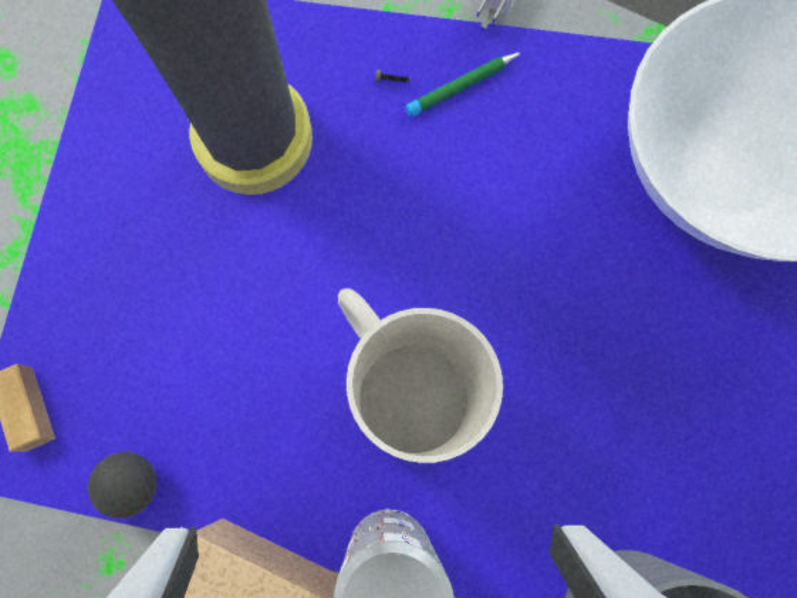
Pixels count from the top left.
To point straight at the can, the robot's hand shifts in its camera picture down.
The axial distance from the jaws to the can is 83 millimetres.
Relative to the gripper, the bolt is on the right.
